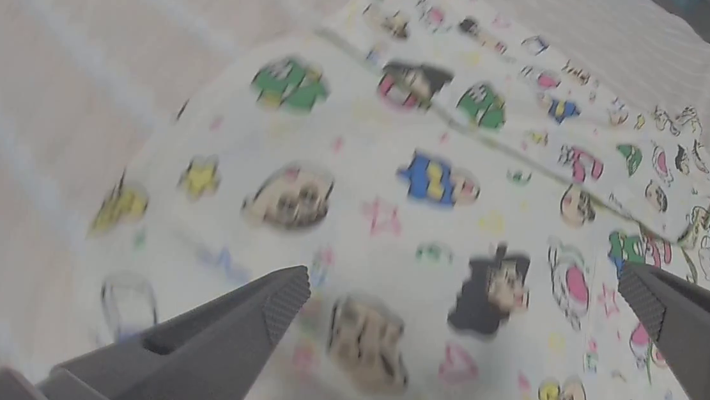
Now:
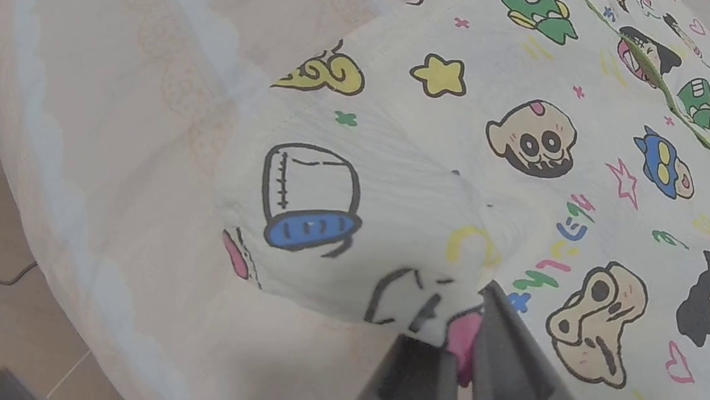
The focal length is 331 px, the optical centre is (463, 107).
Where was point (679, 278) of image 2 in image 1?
[443, 288]
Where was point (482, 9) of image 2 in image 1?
[234, 101]
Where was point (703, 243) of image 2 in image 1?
[480, 244]
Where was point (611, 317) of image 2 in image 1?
[359, 335]
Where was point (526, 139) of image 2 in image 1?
[283, 203]
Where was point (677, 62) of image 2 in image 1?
[449, 78]
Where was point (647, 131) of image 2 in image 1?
[415, 156]
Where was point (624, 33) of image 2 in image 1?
[387, 70]
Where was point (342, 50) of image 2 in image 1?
[126, 179]
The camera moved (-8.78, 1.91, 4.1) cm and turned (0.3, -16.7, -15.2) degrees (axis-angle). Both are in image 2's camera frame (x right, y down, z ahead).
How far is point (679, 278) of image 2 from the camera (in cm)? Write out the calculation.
In image 1: (443, 288)
Lens distortion: too large to triangulate
Depth by eye ≈ 13.1 cm
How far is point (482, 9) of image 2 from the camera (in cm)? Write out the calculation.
In image 1: (234, 101)
Lens distortion: too large to triangulate
Depth by eye ≈ 17.1 cm
